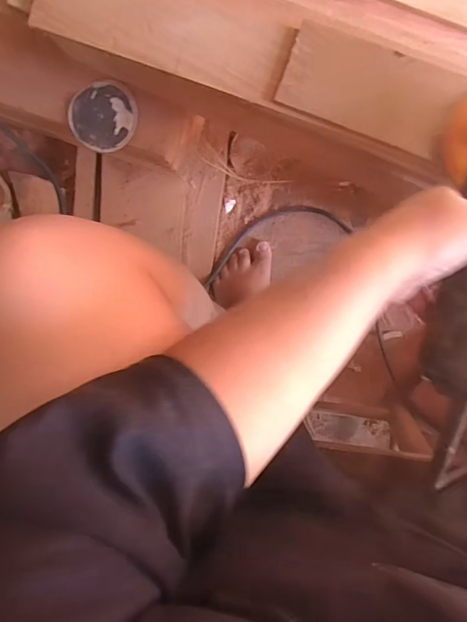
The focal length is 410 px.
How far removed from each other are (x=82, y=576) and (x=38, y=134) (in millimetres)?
812

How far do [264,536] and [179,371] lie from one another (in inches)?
5.41

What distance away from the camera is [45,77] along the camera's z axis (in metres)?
0.617

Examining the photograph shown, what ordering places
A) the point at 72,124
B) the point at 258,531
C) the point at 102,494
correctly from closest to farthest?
the point at 102,494
the point at 258,531
the point at 72,124

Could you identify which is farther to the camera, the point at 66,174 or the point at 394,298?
the point at 66,174

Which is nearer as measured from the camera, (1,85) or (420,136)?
(420,136)

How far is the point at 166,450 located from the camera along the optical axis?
8.68 inches

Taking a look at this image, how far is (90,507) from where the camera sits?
194 millimetres

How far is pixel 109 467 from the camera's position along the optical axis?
0.207 meters

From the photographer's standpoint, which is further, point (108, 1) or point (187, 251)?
point (187, 251)

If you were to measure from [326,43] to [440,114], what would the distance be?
13.1 cm

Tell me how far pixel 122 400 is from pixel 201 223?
0.572m

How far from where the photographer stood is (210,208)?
2.483ft

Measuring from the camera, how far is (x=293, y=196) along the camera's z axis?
0.754 metres

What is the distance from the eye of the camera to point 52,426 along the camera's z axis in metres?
0.211

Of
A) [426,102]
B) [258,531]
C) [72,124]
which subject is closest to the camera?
[258,531]

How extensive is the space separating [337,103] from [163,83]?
25.5 centimetres

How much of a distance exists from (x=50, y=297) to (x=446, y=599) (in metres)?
0.311

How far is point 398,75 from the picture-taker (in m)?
0.395

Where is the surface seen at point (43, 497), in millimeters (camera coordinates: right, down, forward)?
(-89, 88, 192)

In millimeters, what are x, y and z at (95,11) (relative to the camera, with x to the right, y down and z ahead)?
(-147, -318, 435)

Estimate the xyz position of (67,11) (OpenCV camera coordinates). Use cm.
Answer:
(-17.7, -32.1, 43.7)

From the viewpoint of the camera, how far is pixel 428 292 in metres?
0.362
